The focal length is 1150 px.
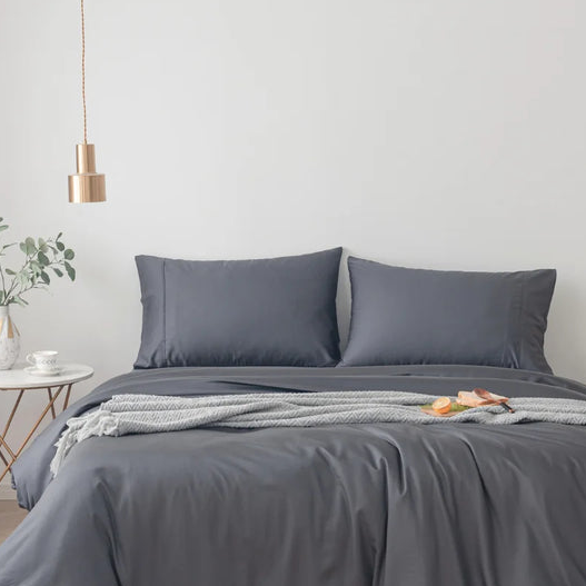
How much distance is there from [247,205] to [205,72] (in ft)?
1.97

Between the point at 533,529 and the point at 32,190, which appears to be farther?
the point at 32,190

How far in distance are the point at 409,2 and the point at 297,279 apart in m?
1.30

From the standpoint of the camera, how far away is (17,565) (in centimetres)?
303

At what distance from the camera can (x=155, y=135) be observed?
5.10 meters

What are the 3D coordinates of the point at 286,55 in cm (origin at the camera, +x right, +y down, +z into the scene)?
(-3, -103, 505)

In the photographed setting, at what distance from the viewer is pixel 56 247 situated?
504cm

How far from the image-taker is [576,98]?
4.96 meters

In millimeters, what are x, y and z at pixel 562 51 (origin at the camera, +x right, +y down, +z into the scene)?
(1155, -1036, 4953)

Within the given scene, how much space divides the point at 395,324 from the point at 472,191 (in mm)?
785

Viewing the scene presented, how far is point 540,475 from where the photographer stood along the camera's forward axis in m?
3.10

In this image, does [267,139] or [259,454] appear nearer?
[259,454]

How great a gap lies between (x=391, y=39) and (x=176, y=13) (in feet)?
3.08

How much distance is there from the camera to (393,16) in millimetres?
5004

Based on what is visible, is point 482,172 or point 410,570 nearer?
point 410,570

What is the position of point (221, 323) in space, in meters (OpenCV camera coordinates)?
(-0.29, 0.12, 4.72)

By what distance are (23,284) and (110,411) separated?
4.56ft

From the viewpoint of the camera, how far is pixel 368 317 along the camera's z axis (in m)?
4.73

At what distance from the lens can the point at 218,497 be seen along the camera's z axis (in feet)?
10.1

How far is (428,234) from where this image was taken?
16.6ft

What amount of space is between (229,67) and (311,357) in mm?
1341
